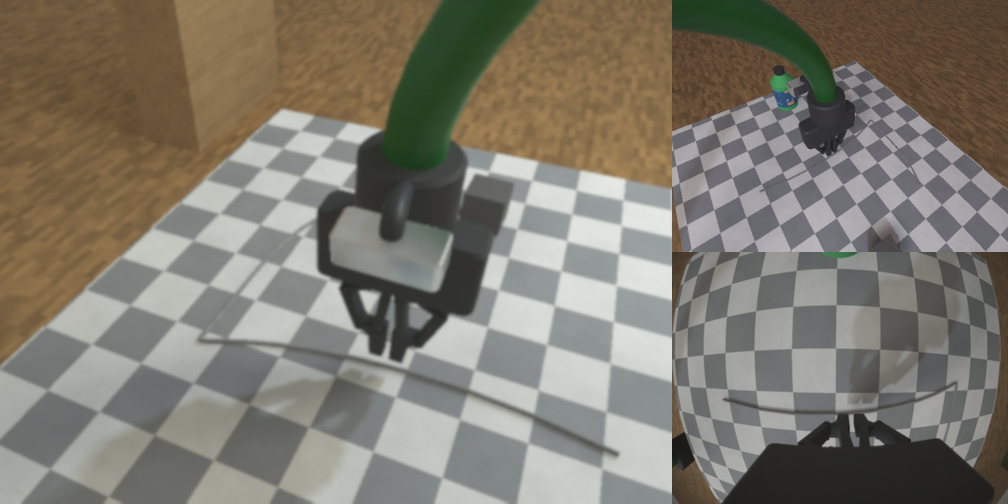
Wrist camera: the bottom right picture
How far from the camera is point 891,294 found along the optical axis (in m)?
0.17

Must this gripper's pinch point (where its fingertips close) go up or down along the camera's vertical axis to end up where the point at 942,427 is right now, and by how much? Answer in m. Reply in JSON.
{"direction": "down", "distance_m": 0.034}

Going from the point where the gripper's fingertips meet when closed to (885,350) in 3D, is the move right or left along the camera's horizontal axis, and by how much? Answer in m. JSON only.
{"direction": "right", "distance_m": 0.044}

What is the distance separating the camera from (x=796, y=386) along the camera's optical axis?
18.7 cm

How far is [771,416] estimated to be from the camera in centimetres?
19.2

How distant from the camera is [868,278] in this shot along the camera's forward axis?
167mm

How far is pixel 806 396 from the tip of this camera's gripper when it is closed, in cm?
6.2

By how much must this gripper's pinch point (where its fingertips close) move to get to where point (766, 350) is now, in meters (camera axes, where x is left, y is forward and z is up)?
(0.107, 0.007, 0.082)

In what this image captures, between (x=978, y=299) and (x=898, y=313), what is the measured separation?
7.26 inches

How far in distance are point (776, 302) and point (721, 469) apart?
0.34 metres

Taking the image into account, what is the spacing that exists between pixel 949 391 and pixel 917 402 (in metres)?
0.06

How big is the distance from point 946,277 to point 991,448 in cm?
218.9

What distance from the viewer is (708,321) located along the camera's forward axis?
17.0cm

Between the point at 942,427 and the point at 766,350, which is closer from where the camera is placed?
the point at 766,350

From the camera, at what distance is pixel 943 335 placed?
179 millimetres

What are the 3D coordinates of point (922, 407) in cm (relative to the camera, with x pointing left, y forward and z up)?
(-11.8, 19.3, -4.1)

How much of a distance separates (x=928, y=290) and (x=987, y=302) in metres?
0.16

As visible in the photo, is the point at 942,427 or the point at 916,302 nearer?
the point at 916,302

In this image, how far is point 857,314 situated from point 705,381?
258 millimetres

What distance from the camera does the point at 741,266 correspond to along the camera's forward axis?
6.23 inches

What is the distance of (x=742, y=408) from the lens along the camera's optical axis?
19.0 cm

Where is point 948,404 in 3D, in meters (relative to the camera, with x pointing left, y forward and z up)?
(-0.167, 0.194, -0.041)

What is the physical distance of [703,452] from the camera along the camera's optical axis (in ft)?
0.67

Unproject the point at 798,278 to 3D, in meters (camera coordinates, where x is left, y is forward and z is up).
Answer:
(0.055, 0.166, 0.131)
